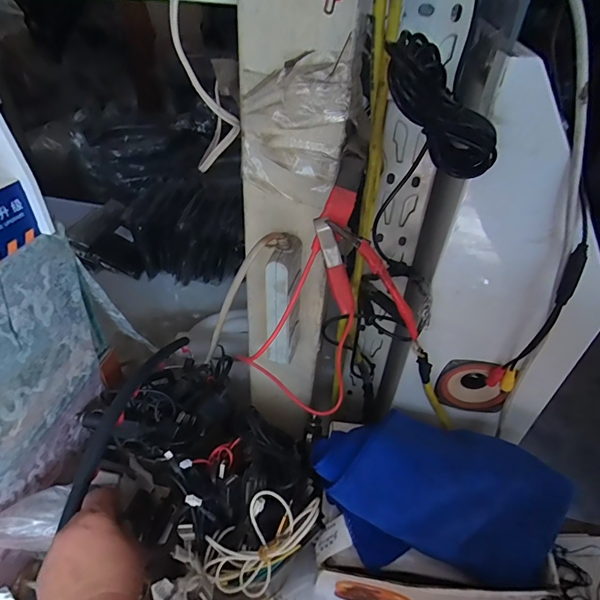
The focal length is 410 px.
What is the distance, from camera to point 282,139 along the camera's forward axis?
313 mm

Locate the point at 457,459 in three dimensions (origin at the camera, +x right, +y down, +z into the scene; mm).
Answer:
(145, 147, 381)

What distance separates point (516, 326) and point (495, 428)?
14.9cm

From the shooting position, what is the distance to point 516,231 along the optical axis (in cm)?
31.9

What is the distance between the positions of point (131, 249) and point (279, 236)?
59.3 cm

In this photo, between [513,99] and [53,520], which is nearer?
[513,99]

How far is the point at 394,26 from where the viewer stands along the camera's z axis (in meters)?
0.26

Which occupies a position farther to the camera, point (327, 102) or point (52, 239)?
point (52, 239)

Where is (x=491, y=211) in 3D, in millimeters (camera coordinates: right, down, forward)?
(147, -68, 317)

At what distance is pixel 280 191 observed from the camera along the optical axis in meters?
0.34

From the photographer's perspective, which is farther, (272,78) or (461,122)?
(272,78)

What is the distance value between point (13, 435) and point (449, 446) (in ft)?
1.32

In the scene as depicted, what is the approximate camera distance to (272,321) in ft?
1.22

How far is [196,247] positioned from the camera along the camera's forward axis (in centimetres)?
77.2

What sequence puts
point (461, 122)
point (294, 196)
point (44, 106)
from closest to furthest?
1. point (461, 122)
2. point (294, 196)
3. point (44, 106)

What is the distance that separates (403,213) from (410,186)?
0.087 ft

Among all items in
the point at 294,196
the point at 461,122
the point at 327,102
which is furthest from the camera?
the point at 294,196

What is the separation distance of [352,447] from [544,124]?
0.959 feet

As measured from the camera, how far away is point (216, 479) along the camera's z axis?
36.5 cm

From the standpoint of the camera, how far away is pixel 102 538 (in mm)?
304

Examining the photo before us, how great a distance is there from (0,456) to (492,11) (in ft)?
1.86

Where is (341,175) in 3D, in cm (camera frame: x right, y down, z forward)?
(3.0, -9.0, 29.9)

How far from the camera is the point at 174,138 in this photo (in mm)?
1511
